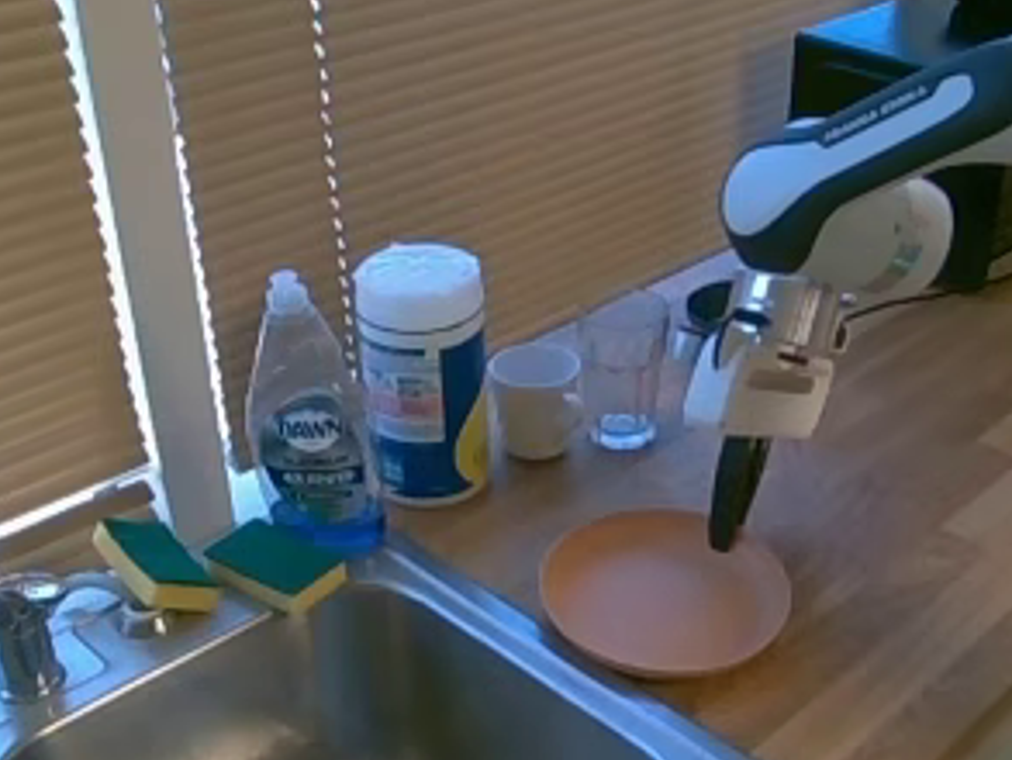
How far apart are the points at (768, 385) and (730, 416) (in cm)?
6.6
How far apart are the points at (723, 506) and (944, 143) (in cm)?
37.7
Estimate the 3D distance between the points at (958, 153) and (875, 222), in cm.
11.5
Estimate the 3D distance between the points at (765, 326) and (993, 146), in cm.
26.8
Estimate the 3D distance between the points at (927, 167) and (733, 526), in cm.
36.1
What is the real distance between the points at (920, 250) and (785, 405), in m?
0.190
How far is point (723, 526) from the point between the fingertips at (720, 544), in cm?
1.9
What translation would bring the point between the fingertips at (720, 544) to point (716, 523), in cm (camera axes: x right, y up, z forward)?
-0.4, 1.8, -0.8
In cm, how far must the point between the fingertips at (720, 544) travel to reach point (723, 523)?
2.2
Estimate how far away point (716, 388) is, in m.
1.041
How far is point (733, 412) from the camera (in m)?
1.055
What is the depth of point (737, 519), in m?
1.131
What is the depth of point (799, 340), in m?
1.082
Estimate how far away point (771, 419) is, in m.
1.117
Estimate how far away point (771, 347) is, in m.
1.083
